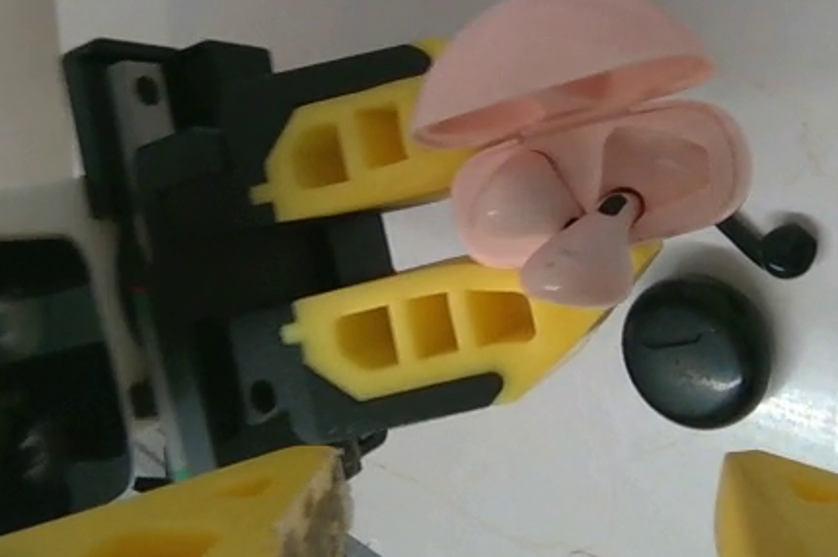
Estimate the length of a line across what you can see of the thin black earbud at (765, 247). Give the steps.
True span ≈ 2.4 cm
Edges: (733, 243), (816, 254)
Apparent span = sqrt((816 - 733)^2 + (254 - 243)^2) = 84 px
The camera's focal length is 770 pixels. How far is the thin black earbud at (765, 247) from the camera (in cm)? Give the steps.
Depth = focal length * true span / apparent span = 770 * 2.4 / 84 = 22.0 cm
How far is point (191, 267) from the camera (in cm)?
14.3
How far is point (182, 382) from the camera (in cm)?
14.1
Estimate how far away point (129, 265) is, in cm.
14.8
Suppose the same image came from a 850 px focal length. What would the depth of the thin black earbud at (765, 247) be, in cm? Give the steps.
Depth = focal length * true span / apparent span = 850 * 2.4 / 84 = 24.3 cm
